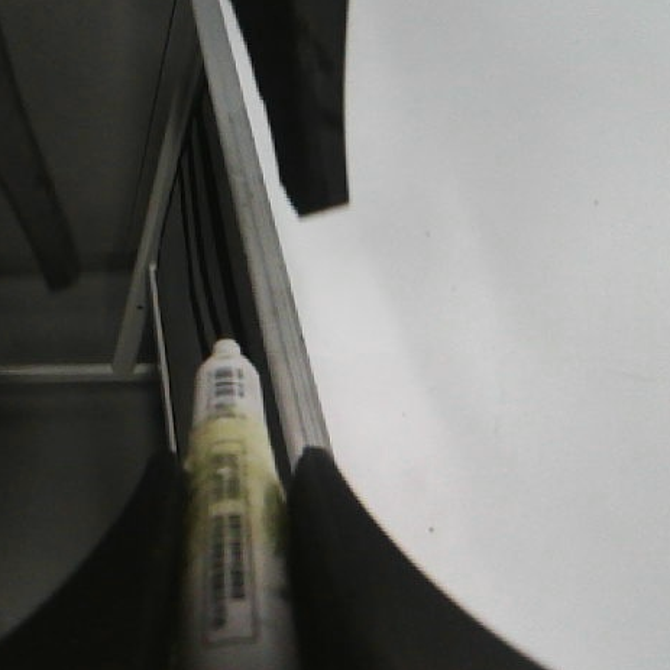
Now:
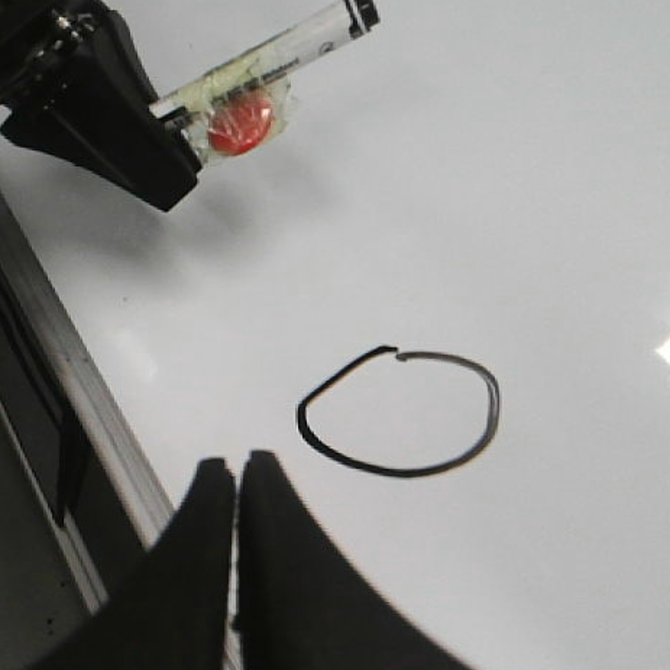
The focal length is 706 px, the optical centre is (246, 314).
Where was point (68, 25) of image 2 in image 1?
moved
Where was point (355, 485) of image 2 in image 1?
out of view
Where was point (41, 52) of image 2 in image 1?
moved
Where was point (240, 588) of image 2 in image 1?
on the gripper
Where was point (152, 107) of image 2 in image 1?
moved
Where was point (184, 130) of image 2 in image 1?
moved
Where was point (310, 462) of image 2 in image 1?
out of view
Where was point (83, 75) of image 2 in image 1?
moved
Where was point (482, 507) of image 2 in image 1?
out of view
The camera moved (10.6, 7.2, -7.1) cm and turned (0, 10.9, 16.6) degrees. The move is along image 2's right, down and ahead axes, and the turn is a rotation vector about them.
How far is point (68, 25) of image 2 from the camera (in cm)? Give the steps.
Match in image 1: it moved, so can't triangulate
Depth by eye ≈ 25.4 cm
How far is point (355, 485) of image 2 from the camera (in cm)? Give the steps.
Match in image 1: out of view, so can't triangulate
Depth by eye ≈ 30.5 cm
